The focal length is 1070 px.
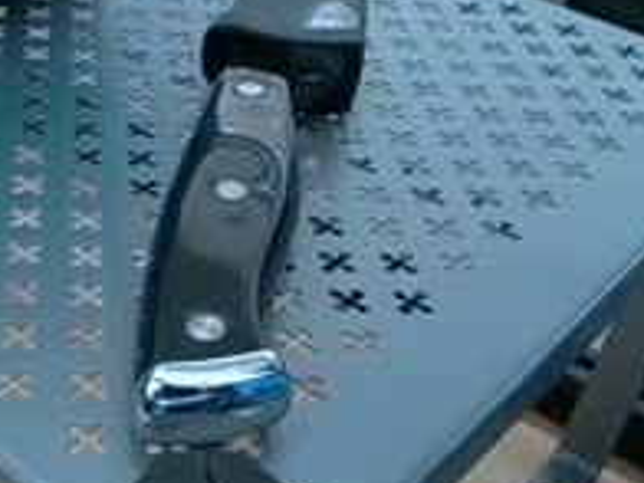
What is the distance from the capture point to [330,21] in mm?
246

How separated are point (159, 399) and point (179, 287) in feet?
0.070

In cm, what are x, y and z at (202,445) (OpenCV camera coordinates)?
(-1.8, 3.0, 15.4)

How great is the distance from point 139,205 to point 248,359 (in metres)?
0.060

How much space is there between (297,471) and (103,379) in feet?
0.111

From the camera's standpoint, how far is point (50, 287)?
179mm

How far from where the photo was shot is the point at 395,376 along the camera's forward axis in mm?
175

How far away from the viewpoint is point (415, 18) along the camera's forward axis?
0.951 feet

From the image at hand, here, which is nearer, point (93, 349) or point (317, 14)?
point (93, 349)

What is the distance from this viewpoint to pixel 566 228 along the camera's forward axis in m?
0.218

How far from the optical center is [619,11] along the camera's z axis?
3.000 meters

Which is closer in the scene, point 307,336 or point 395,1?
point 307,336

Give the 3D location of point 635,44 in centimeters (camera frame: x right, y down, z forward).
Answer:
(7.7, -4.9, 29.4)

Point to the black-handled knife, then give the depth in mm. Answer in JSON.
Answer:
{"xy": [225, 257], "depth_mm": 171}

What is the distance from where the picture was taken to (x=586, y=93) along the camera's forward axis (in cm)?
26.7

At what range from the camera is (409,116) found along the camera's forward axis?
0.247 meters

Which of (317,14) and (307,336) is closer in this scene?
(307,336)

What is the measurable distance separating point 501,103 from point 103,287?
0.115 m
